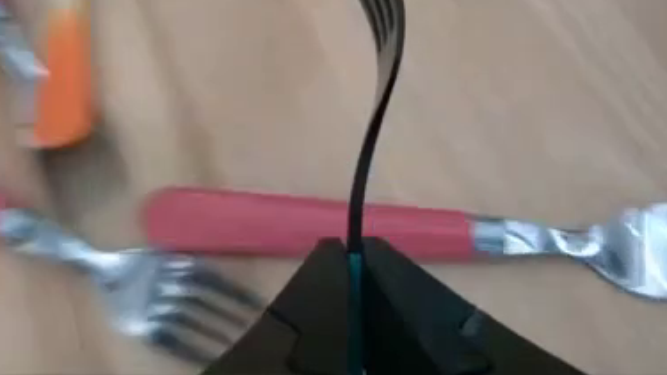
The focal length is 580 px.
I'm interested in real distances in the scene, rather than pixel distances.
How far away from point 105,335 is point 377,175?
93mm

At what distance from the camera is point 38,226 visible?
0.565 ft

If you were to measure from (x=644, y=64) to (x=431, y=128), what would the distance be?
0.07 meters

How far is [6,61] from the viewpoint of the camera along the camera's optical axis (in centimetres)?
18.8

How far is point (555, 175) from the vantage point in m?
0.17

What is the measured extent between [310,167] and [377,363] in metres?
0.10

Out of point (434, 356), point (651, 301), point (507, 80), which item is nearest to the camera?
point (434, 356)

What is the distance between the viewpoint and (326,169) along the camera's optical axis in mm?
175

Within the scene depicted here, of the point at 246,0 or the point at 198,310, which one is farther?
the point at 246,0

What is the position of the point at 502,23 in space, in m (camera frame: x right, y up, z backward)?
(0.054, 0.053, -0.186)

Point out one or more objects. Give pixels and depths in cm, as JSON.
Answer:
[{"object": "red fork", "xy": [308, 223], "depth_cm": 16.7}]

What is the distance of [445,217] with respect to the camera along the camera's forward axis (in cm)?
16.7

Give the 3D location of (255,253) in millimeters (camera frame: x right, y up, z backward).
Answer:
(-23, -19, -168)

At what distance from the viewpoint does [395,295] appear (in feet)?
0.27

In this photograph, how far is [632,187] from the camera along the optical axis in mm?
169

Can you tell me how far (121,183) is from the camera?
17.8 cm

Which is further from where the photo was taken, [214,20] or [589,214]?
[214,20]

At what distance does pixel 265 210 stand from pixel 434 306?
99 mm
